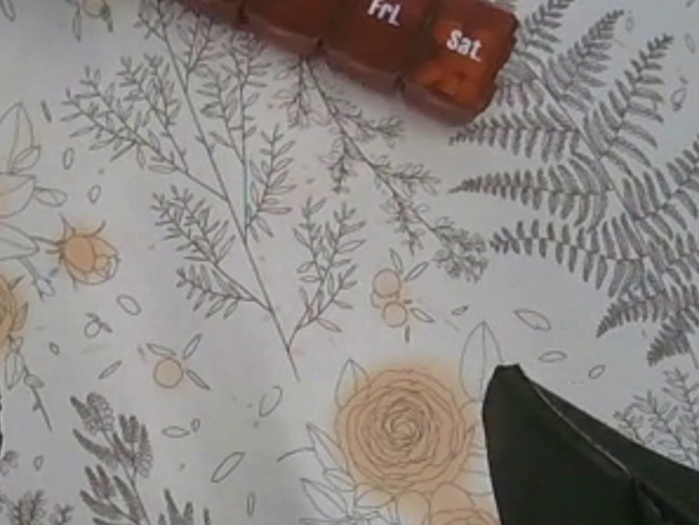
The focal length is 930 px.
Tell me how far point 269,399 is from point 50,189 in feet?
0.328

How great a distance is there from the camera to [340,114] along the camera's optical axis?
1.050 feet

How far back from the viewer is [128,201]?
0.302 metres

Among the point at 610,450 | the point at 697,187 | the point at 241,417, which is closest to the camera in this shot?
the point at 610,450

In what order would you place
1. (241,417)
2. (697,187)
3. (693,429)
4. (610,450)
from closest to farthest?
(610,450), (241,417), (693,429), (697,187)

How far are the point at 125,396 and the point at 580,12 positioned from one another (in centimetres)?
21.0

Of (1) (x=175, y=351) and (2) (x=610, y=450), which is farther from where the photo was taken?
(1) (x=175, y=351)

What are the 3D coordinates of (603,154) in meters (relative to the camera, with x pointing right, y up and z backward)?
(0.087, 0.037, -0.330)

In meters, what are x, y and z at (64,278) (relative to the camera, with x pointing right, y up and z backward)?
(-0.092, -0.005, -0.292)

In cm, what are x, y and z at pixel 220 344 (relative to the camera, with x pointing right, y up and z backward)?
(-4.2, -2.6, -29.4)

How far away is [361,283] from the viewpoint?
0.306 meters

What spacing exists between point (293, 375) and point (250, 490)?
0.126 feet

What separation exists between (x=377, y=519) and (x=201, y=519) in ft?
0.179

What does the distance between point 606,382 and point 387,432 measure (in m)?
0.074

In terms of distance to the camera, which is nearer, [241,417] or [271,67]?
[241,417]

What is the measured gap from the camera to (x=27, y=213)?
0.296m

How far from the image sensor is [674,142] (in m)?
0.335

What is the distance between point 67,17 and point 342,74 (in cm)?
9.8

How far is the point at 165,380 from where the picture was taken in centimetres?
28.9

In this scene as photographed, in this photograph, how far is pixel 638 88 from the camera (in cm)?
33.9

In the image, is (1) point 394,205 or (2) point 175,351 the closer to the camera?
(2) point 175,351

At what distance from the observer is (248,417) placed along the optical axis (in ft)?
0.950

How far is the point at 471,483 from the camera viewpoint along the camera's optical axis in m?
0.295
